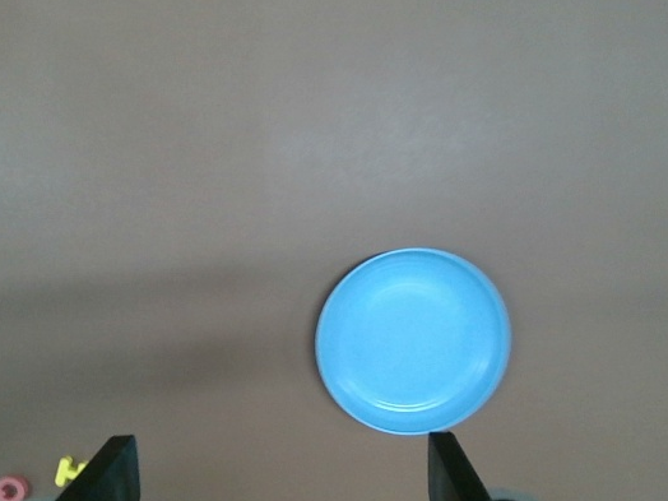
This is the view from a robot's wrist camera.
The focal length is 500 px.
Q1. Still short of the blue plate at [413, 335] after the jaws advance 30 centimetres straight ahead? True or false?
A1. true

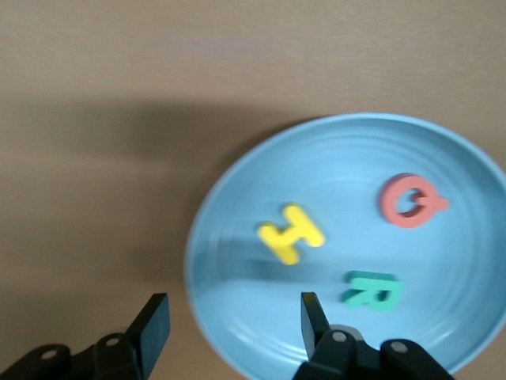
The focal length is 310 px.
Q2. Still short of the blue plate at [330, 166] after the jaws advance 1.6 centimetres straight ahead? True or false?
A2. true

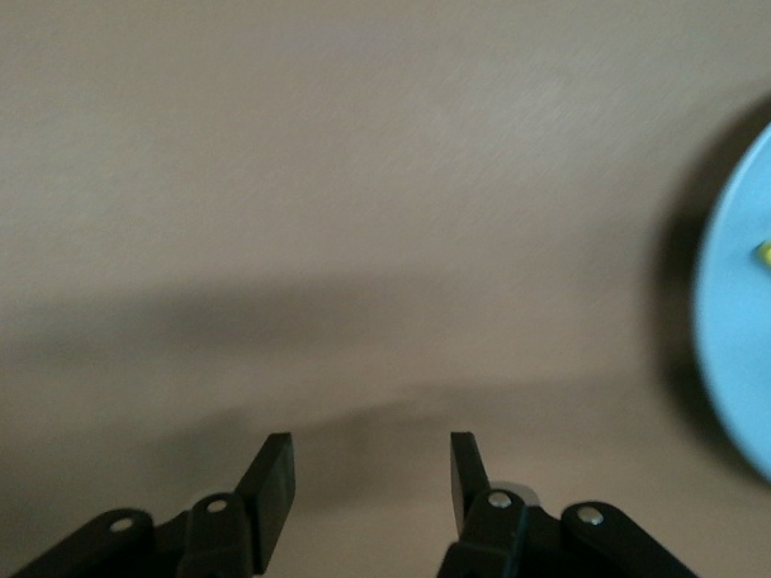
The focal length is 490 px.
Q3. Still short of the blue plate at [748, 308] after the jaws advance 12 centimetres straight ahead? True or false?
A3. false

